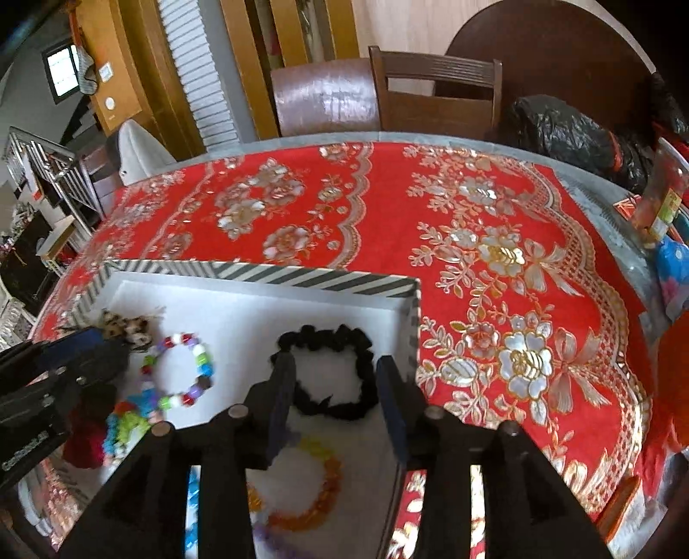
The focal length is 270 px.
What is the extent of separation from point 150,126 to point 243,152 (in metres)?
0.783

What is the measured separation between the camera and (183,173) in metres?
0.403

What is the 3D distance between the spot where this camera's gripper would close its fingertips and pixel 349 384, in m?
0.031

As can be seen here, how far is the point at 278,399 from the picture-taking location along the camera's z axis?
0.087 m

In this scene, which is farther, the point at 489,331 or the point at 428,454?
the point at 489,331

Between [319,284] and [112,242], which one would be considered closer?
[319,284]

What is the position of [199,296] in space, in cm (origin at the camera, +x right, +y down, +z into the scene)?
(-11.8, 0.2, 21.2)

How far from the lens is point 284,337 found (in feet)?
0.562

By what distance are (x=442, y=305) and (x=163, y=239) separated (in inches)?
13.06

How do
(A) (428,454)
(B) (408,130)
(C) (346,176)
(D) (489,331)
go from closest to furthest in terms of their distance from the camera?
(A) (428,454), (D) (489,331), (C) (346,176), (B) (408,130)

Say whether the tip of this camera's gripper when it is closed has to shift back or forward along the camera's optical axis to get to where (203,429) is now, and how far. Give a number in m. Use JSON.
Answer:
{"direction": "back", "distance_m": 0.060}

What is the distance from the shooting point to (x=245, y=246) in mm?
249

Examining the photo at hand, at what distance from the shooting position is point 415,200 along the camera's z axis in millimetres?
259

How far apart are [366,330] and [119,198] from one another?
647mm

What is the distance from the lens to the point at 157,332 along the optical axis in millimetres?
196

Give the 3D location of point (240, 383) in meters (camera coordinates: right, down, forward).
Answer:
(-0.061, 0.060, 0.162)

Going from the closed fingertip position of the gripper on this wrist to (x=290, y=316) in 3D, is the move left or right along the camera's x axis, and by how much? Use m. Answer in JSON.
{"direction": "left", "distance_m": 0.031}

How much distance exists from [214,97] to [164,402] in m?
1.087

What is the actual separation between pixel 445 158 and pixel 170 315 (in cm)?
38.2

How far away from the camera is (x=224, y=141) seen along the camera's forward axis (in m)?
0.910

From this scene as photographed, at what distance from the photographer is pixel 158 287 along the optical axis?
22.7cm

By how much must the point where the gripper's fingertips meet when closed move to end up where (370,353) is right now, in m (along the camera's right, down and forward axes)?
(0.022, 0.000, 0.028)

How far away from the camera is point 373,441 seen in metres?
0.130

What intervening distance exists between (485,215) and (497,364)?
163mm

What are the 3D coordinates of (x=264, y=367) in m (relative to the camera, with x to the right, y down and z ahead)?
(-0.046, 0.049, 0.167)

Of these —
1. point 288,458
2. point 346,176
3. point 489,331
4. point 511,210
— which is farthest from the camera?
point 346,176

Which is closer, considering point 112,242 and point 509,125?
point 112,242
